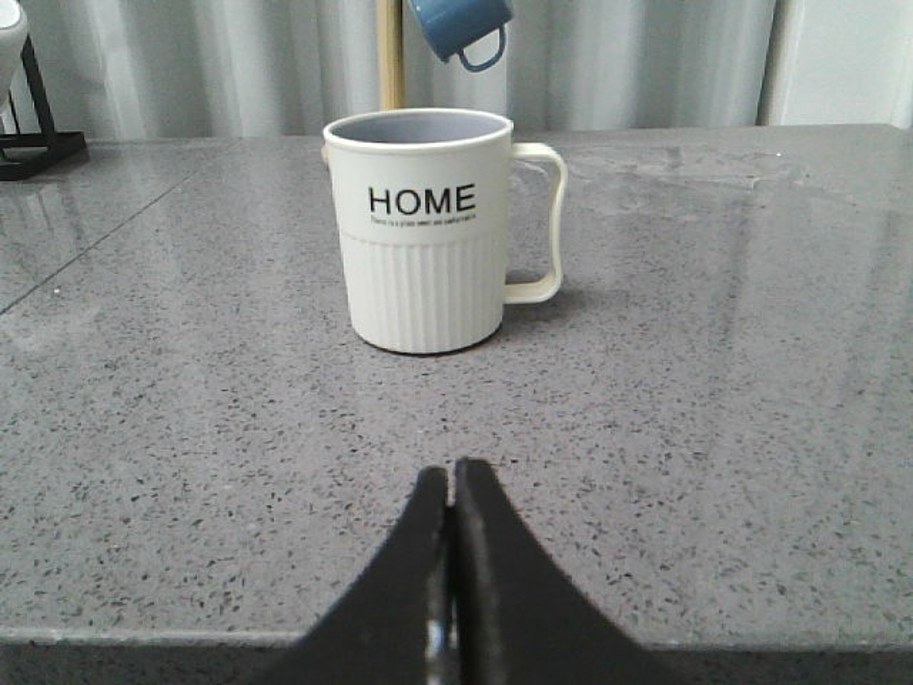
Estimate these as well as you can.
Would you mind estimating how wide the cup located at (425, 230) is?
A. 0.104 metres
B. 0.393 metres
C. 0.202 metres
A

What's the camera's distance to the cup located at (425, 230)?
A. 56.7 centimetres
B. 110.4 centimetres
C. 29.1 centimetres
C

